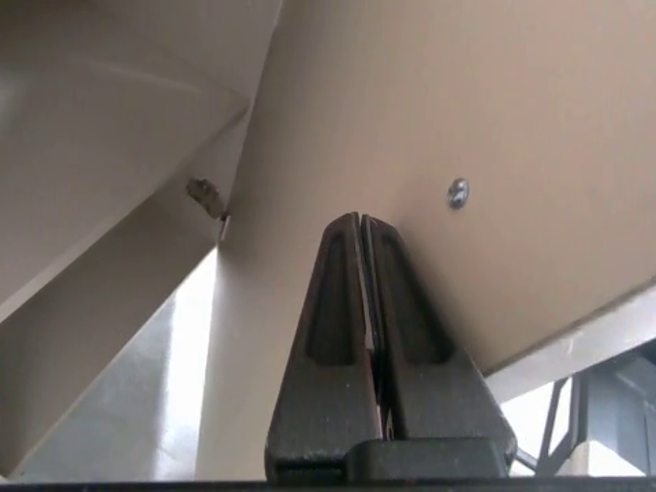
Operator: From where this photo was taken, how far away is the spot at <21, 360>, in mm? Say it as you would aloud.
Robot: five hundred twenty-six millimetres
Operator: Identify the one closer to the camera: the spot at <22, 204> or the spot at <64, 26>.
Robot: the spot at <22, 204>
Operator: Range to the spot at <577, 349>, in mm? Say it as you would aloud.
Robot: one hundred eleven millimetres
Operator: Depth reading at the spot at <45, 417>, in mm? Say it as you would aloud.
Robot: five hundred nine millimetres
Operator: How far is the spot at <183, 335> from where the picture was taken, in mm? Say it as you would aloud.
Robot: seven hundred twenty millimetres
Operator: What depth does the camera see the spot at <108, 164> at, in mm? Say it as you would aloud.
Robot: three hundred eighty-eight millimetres
